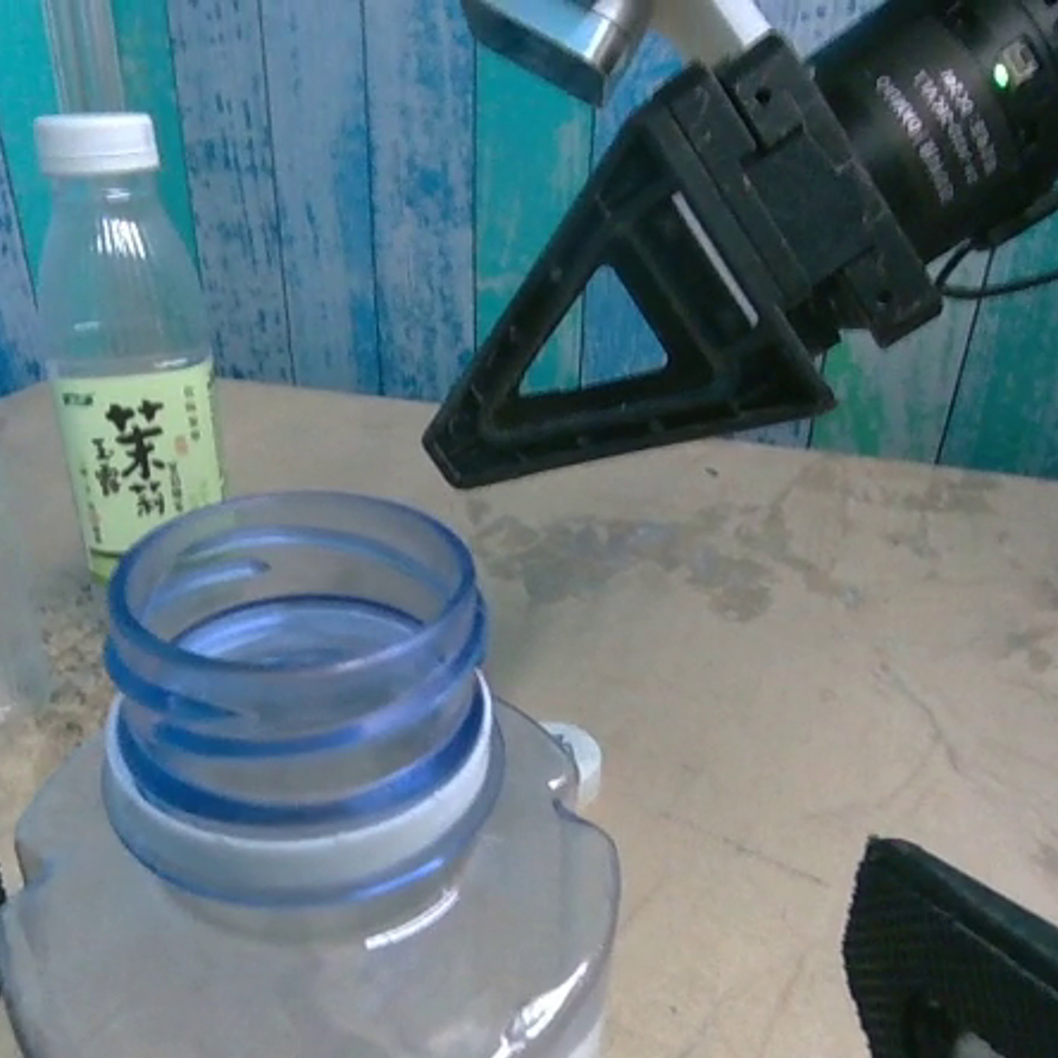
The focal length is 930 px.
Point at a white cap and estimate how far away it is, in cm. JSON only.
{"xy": [115, 141], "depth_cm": 31.1}
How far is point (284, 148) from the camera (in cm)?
68.9
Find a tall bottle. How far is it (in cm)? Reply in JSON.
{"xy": [120, 296], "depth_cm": 32.9}
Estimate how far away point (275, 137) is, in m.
0.688
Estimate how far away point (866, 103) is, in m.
0.188
